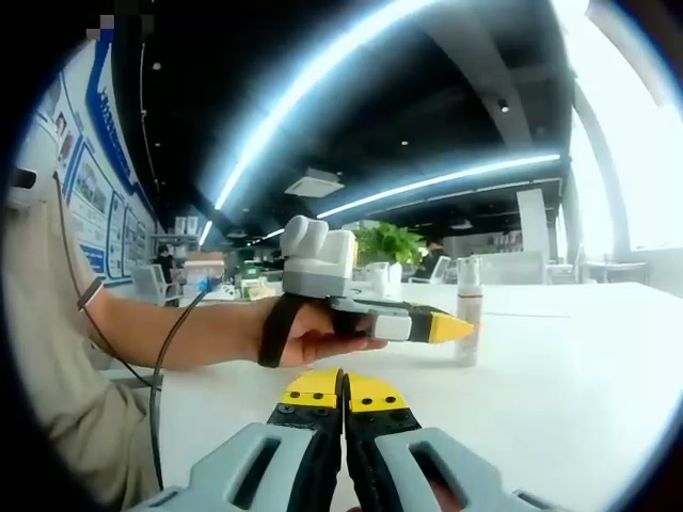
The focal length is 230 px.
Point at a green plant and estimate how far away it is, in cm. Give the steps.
Position in the image: (392, 244)
Edges: (388, 223), (388, 261)
Size in the image = 261 - 223 = 38 px
Real size ≈ 17.0 cm
Distance = focal length · real size / size in the image = 230 · 17.0 / 38 = 102.9 cm
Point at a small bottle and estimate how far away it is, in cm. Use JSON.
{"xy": [471, 290], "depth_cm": 22.5}
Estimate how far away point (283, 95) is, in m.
1.936
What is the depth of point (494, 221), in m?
4.537
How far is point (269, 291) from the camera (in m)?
0.797
